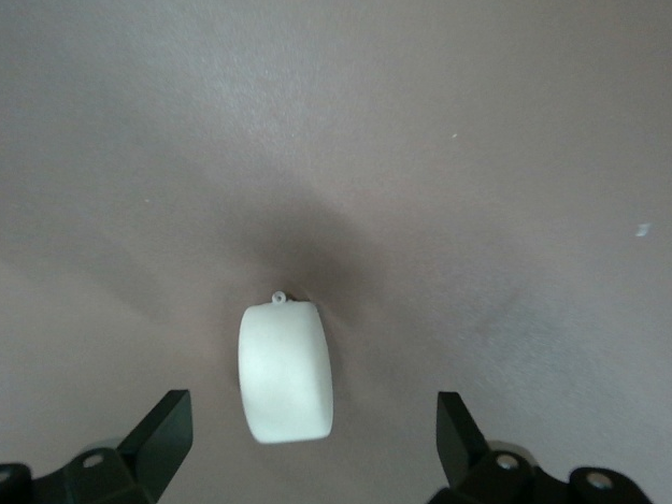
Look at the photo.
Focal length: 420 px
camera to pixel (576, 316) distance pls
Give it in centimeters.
20.5 centimeters

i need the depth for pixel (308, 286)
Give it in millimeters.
201 millimeters

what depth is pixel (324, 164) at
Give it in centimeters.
19.1 centimeters

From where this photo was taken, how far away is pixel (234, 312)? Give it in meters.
0.203 meters

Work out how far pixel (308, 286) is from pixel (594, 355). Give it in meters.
0.150 meters

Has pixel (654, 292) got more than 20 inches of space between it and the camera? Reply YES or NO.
NO

